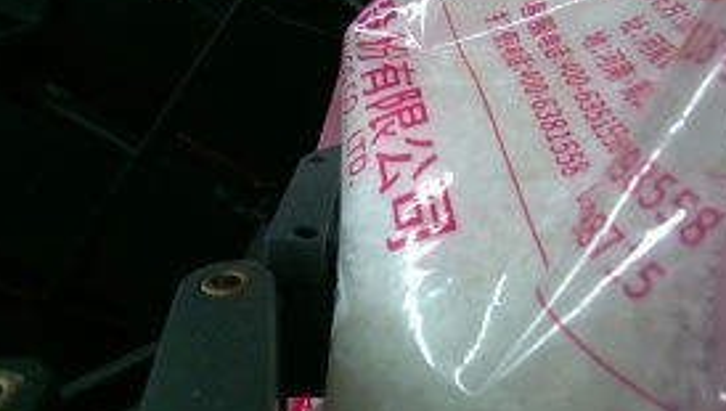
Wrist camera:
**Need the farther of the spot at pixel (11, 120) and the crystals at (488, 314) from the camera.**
The spot at pixel (11, 120) is the farther one.

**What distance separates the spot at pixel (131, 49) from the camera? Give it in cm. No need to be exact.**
Roughly 164 centimeters.

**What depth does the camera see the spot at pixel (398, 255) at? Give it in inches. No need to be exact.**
3 inches.

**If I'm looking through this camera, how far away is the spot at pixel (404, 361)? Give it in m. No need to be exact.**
That's 0.08 meters.

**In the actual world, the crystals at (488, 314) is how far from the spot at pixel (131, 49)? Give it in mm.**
1750 millimeters

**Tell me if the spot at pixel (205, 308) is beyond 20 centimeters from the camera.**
No

